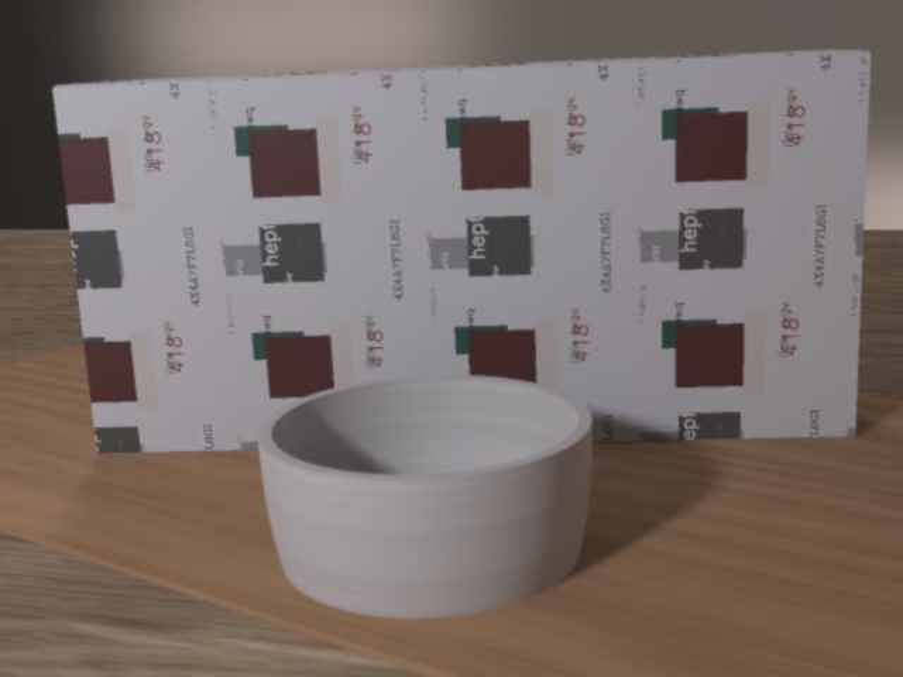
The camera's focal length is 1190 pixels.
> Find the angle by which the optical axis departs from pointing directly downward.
76 degrees
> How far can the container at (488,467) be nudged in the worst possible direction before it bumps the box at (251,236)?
39 millimetres
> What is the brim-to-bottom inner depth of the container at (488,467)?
30 millimetres
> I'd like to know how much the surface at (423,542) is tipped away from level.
86 degrees
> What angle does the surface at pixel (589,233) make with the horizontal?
90 degrees
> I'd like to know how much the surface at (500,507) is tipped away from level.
88 degrees
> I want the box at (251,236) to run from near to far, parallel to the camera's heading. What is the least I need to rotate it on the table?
86 degrees
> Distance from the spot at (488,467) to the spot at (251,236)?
147 millimetres
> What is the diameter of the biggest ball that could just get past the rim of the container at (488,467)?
80 millimetres
